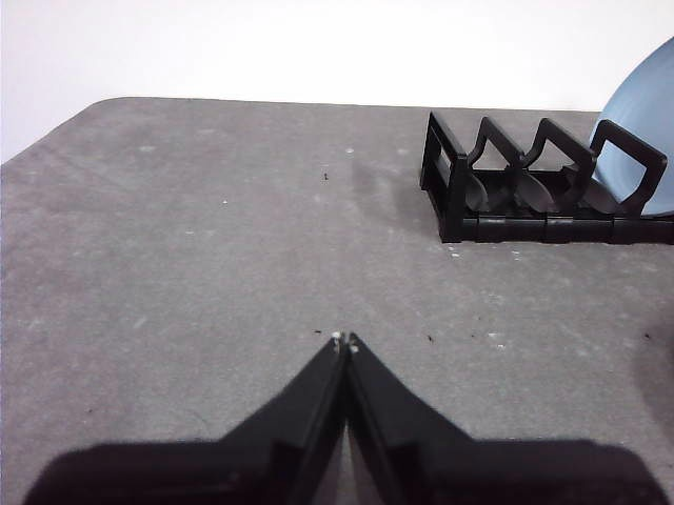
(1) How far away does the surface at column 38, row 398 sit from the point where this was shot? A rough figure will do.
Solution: About 0.25 m.
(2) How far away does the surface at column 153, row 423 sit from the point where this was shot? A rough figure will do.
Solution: About 0.24 m.
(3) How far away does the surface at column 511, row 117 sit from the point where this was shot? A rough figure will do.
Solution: About 0.71 m.
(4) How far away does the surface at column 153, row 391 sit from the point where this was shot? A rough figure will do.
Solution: About 0.26 m.
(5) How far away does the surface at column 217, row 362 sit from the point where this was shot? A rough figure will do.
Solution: About 0.28 m.
